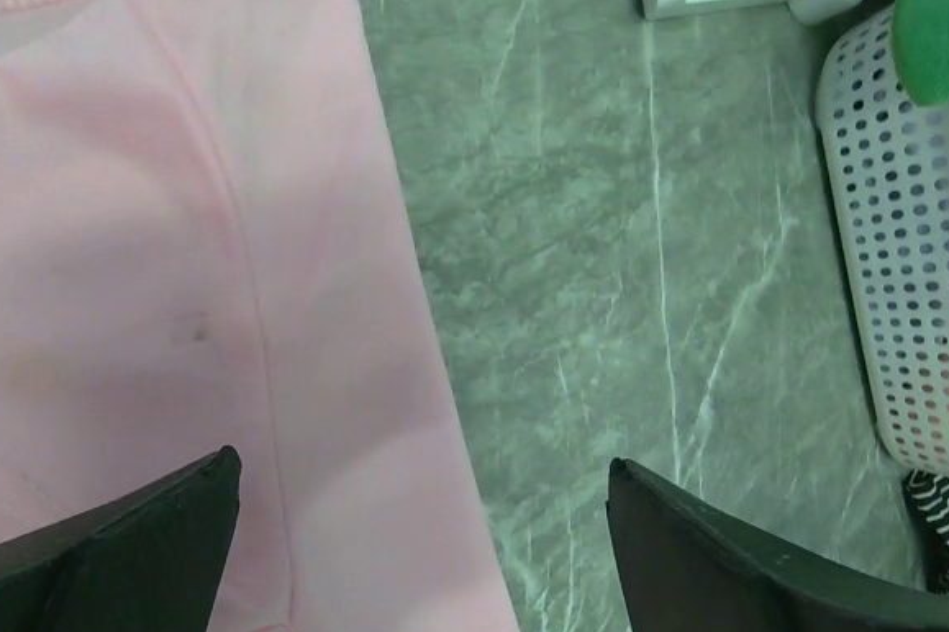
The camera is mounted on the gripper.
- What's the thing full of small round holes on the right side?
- It's a perforated plastic basket.
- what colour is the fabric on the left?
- Light pink
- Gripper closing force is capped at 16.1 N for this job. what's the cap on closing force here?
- The closing force is capped at 16.1 N.
- Is the basket near <908, 243> within a radius of 30 centimeters around the gripper fingertips?
- no
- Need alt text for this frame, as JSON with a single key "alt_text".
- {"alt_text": "Wrist camera view of two dark gripper fingers above a cloth and a marbled surface, with a container at the right edge"}
